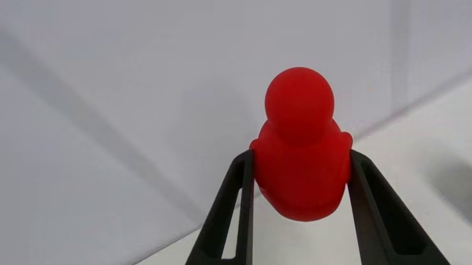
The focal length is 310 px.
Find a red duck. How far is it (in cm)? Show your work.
Location: (301, 145)
Opposite edges: (283, 215), (324, 79)
Size in the image = sqrt((324 - 283)^2 + (215 - 79)^2) = 142 px
Actual size: about 5.1 cm
Depth = focal length * actual size / size in the image = 310 * 5.1 / 142 = 11.1 cm
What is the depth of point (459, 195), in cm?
45.3
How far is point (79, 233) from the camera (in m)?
0.453
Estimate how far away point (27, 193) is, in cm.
37.6
